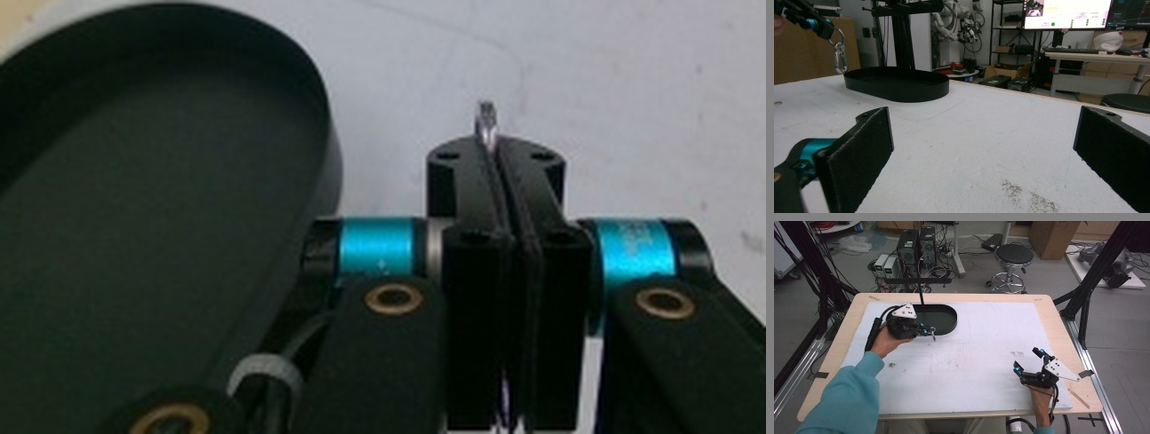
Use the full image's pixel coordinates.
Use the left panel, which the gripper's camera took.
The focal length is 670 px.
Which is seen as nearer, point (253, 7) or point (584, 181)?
point (584, 181)

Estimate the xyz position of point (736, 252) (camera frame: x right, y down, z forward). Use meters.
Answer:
(0.127, 0.013, 0.231)

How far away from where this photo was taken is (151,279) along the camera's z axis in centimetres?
24.9

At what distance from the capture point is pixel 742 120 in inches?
10.17

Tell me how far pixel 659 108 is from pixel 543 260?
21.6 centimetres

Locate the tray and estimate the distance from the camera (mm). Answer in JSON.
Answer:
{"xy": [7, 301], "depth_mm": 251}

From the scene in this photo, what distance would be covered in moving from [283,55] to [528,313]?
0.219m

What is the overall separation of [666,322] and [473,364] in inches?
1.00

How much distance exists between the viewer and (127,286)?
24.9cm

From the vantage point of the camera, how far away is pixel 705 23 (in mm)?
288

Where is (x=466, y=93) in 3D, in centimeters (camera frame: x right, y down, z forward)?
(3.6, -5.3, 28.1)

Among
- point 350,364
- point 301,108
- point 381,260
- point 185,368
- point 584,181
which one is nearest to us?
point 350,364

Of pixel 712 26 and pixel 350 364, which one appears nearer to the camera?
pixel 350 364

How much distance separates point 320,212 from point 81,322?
9.2 centimetres

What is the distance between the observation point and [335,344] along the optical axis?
67 millimetres

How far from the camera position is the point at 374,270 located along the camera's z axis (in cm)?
8.6

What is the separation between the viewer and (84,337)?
24.1cm

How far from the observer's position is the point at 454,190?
0.319 ft
